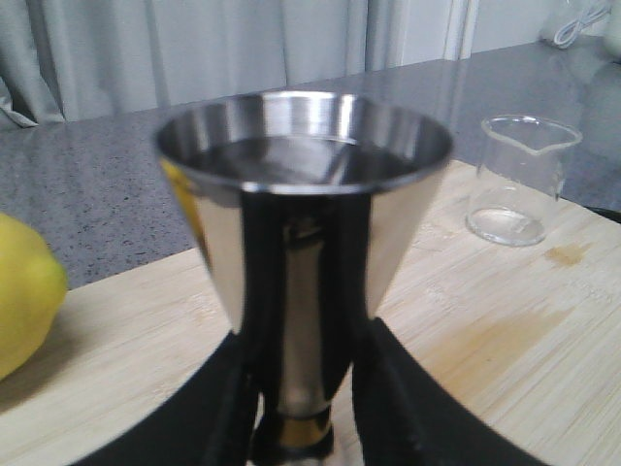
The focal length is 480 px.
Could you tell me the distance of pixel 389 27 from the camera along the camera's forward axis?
2.507ft

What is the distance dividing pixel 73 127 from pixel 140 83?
0.339 ft

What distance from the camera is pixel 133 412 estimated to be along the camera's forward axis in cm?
16.4

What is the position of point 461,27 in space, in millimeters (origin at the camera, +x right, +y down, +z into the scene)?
(266, -328, 852)

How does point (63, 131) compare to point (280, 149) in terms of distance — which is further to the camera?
point (63, 131)

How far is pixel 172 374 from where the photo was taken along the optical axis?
0.181 metres

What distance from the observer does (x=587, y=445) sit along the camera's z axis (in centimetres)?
15.8

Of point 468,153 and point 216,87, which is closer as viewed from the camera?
point 468,153

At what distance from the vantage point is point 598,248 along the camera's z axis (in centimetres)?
26.9

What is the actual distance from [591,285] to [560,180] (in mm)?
57

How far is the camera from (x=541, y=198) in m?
0.262

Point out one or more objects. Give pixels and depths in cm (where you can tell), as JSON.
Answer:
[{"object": "jigger", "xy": [306, 194], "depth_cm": 5.5}, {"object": "yellow lemon", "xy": [24, 290], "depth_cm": 15.2}, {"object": "beaker", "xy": [520, 184]}]

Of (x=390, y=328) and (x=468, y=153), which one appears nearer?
(x=390, y=328)

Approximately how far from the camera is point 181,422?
7.1cm

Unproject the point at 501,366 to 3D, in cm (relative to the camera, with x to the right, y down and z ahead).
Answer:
(7.4, 6.0, 18.9)

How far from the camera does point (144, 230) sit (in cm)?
30.9

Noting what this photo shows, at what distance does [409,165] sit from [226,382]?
5.0 cm

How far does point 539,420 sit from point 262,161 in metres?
0.142
